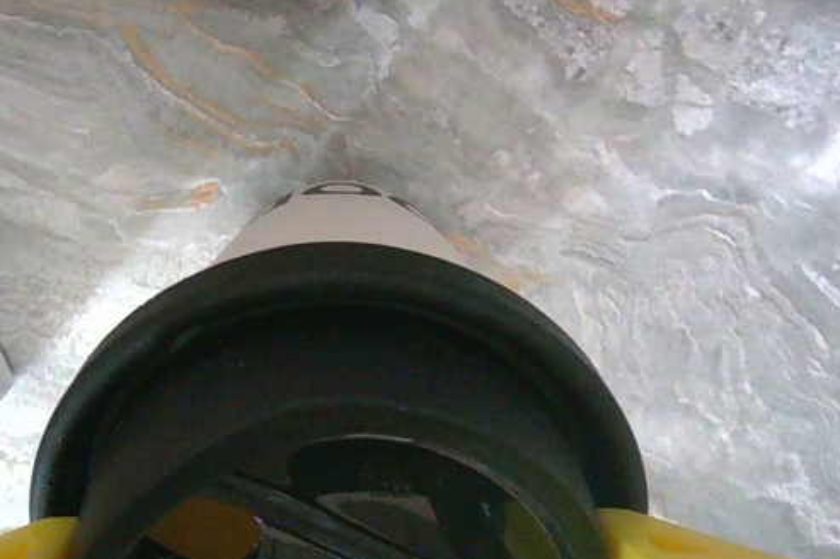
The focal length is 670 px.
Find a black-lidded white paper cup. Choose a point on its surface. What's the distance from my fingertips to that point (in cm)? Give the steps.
Where the fingertips would meet: pixel (337, 551), depth ~ 9.3 cm
Black-lidded white paper cup: pixel (333, 464), depth ~ 7.7 cm
Ahead = object depth - fingertip depth = 7.7 - 9.3 = -1.6 cm
Right of the fingertips ~ -0.1 cm
Down from the fingertips ~ -1.6 cm
Straight-line distance = sqrt(ahead**2 + right**2 + down**2) = sqrt((-1.6)**2 + (-0.1)**2 + (-1.6)**2) = 2.3 cm
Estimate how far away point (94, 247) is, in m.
0.205
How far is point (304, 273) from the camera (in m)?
0.078
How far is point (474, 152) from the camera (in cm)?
19.3
